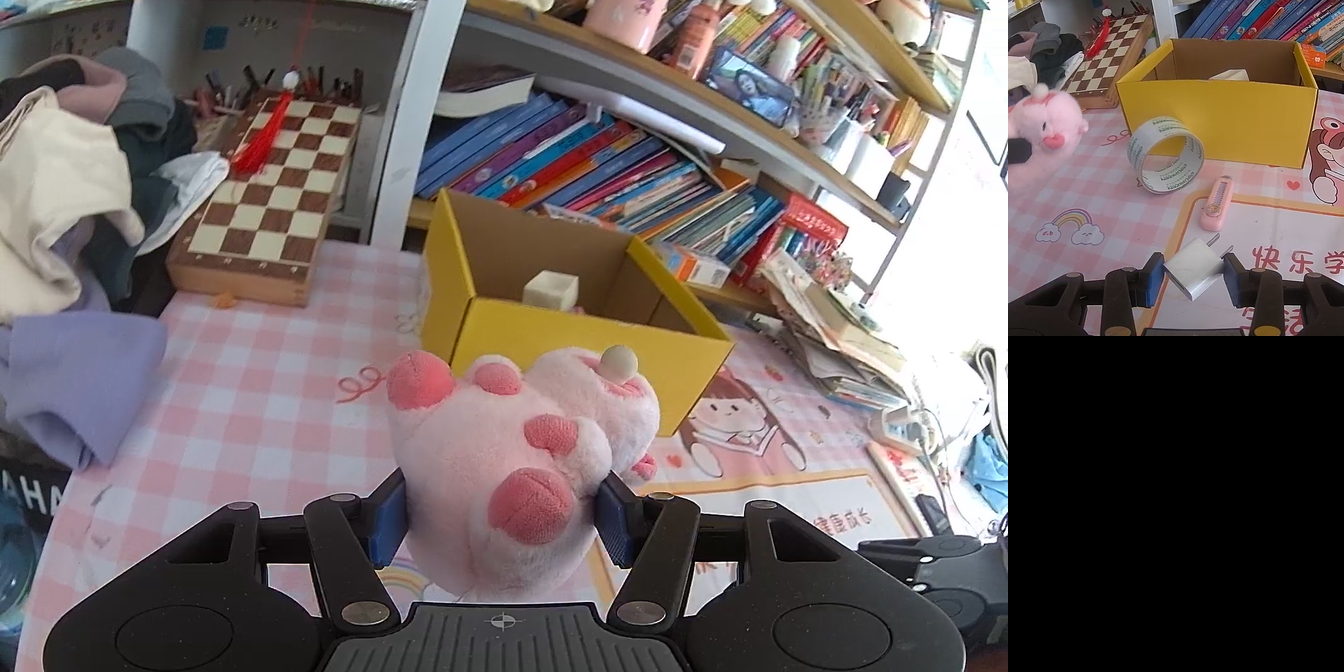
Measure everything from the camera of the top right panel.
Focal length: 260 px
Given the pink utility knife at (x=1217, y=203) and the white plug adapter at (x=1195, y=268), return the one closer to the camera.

white plug adapter

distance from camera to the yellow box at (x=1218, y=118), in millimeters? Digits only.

290

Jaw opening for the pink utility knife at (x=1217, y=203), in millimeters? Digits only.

25

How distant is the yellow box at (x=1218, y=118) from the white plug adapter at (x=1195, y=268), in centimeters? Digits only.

21

